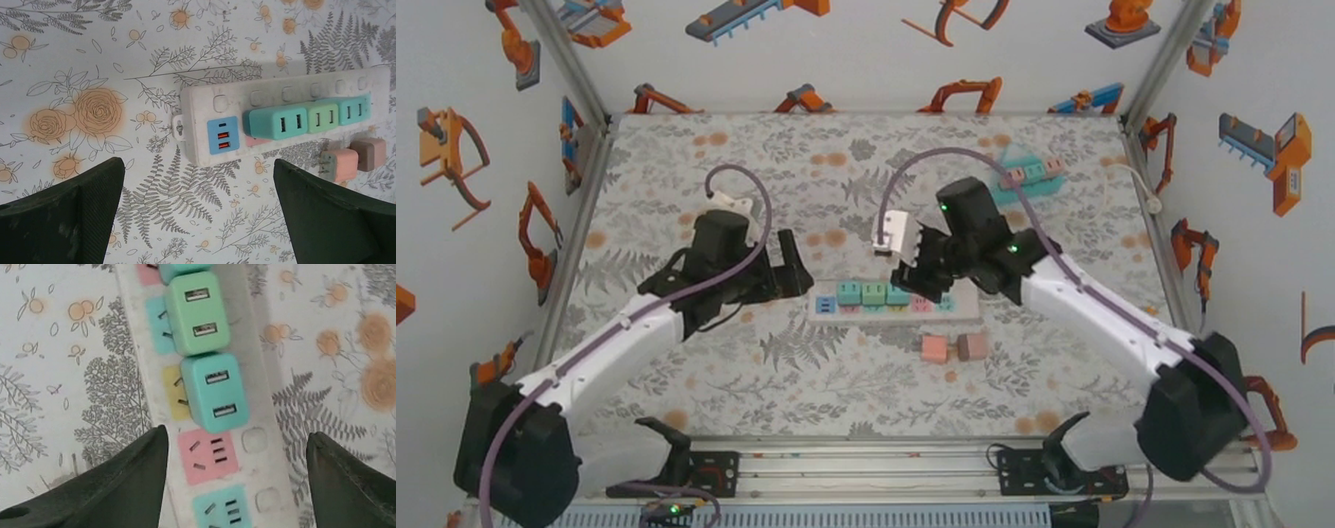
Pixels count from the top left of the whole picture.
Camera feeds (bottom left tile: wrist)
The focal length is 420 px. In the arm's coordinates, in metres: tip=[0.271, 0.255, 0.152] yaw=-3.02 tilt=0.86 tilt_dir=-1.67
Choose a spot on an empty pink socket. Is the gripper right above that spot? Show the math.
Empty pink socket: at (210, 456)
Where the gripper would land: (205, 417)
Offset right in the image: about 0.011 m
Offset up in the image: about -0.029 m
Image right, in the arm's axes = (cos(yaw), sin(yaw)) = (cos(-3.02), sin(-3.02)) = (-0.993, -0.121)
Image up, in the arm's axes = (-sin(yaw), cos(yaw)) = (0.121, -0.993)
Move = offset right * image right + offset up * image up = 0.011 * (-0.993, -0.121) + (-0.029) * (0.121, -0.993) = (-0.014, 0.027) m
Target = tip + move = (0.271, 0.255) + (-0.014, 0.027) = (0.257, 0.282) m
Length of the move = sqrt((-0.014)^2 + 0.027^2) = 0.030 m
Lined up (within 0.02 m)? 0.030 >= 0.02, so no
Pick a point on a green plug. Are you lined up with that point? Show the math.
Green plug: at (198, 313)
Where the gripper would land: (205, 417)
Offset right in the image: about -0.003 m
Offset up in the image: about 0.054 m
Image right, in the arm's axes = (cos(yaw), sin(yaw)) = (cos(-3.02), sin(-3.02)) = (-0.993, -0.121)
Image up, in the arm's axes = (-sin(yaw), cos(yaw)) = (0.121, -0.993)
Move = offset right * image right + offset up * image up = -0.003 * (-0.993, -0.121) + 0.054 * (0.121, -0.993) = (0.010, -0.053) m
Target = tip + move = (0.271, 0.255) + (0.010, -0.053) = (0.281, 0.202) m
Length of the move = sqrt(0.010^2 + (-0.053)^2) = 0.054 m
Lined up (within 0.02 m)? 0.054 >= 0.02, so no
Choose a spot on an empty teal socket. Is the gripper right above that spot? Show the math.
Empty teal socket: at (221, 515)
Where the gripper would land: (205, 417)
Offset right in the image: about 0.018 m
Offset up in the image: about -0.069 m
Image right, in the arm's axes = (cos(yaw), sin(yaw)) = (cos(-3.02), sin(-3.02)) = (-0.993, -0.121)
Image up, in the arm's axes = (-sin(yaw), cos(yaw)) = (0.121, -0.993)
Move = offset right * image right + offset up * image up = 0.018 * (-0.993, -0.121) + (-0.069) * (0.121, -0.993) = (-0.026, 0.066) m
Target = tip + move = (0.271, 0.255) + (-0.026, 0.066) = (0.245, 0.321) m
Length of the move = sqrt((-0.026)^2 + 0.066^2) = 0.071 m
Lined up (within 0.02 m)? 0.071 >= 0.02, so no
